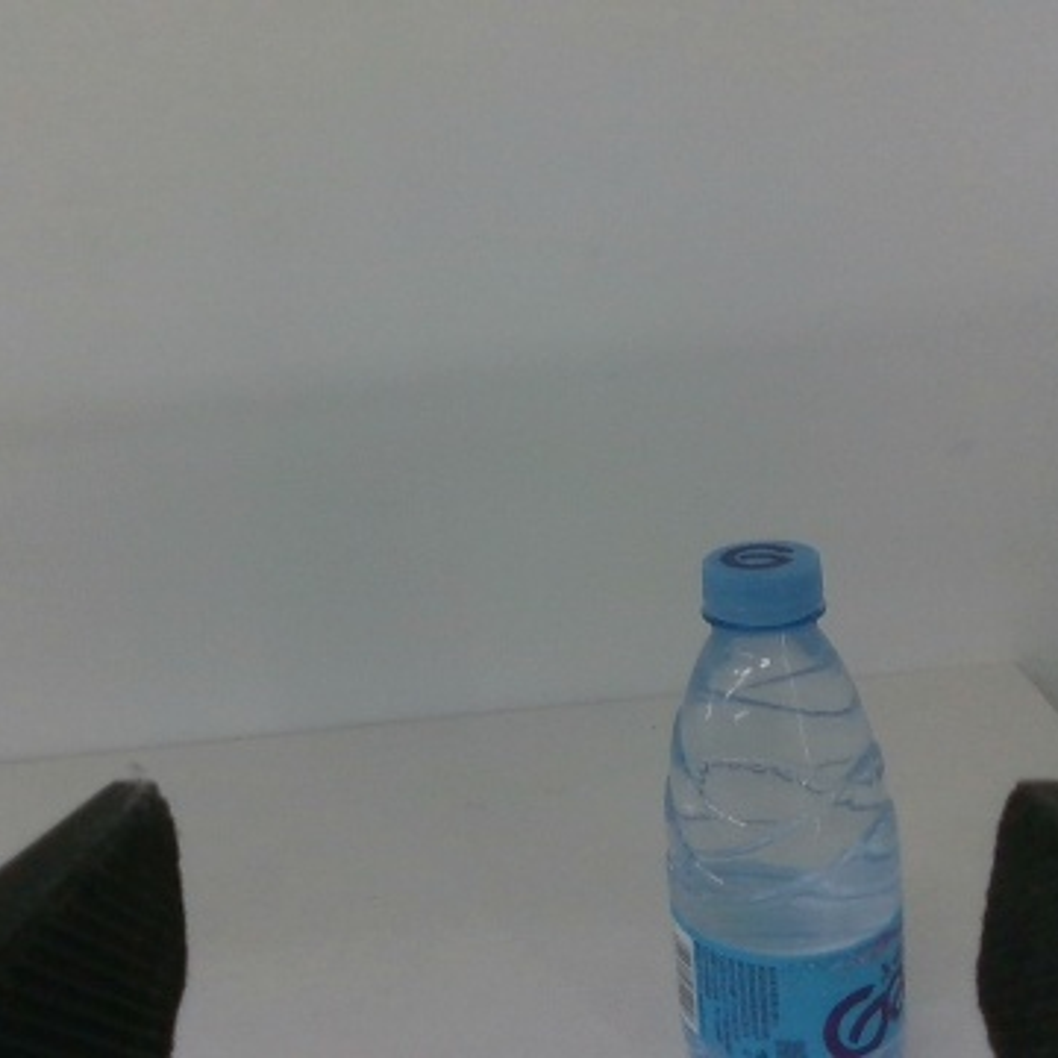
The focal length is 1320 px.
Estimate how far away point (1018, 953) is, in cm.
11.1
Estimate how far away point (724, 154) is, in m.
0.580
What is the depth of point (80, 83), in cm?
57.6
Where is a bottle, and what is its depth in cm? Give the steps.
Pixel: (780, 806)
Edge pixels: (665, 806), (888, 796)
Span in the image = √((888 - 665)² + (806 - 796)²) = 223 px
True span ≈ 6.1 cm
Depth = focal length · true span / span in the image = 1320 · 6.1 / 223 = 36.1 cm
